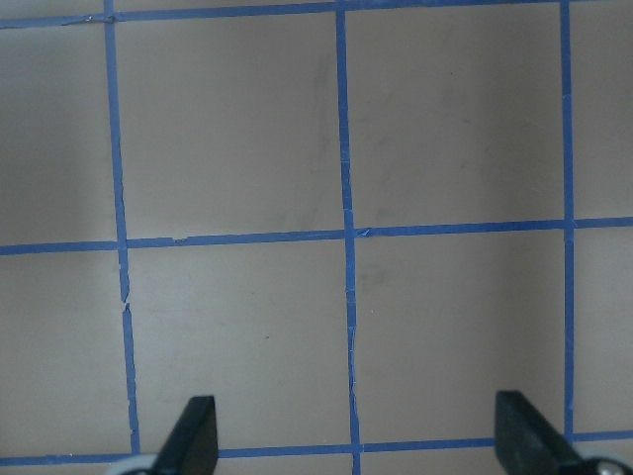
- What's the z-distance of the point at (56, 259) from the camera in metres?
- In this image, the depth of the point at (56, 259) is roughly 0.490 metres.
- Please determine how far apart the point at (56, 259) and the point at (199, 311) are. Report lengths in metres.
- The distance from the point at (56, 259) to the point at (199, 311) is 0.161 metres.
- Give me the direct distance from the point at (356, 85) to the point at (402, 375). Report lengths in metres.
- Straight-line distance, the point at (356, 85) to the point at (402, 375): 0.314 metres.
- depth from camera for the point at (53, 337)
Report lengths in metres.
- Along the camera's viewing axis, the point at (53, 337) is 0.495 metres out.
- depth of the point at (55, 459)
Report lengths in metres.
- The photo places the point at (55, 459) at a depth of 0.502 metres.
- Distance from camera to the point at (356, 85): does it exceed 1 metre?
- no
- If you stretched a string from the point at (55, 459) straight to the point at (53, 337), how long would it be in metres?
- Straight-line distance, the point at (55, 459) to the point at (53, 337): 0.136 metres.
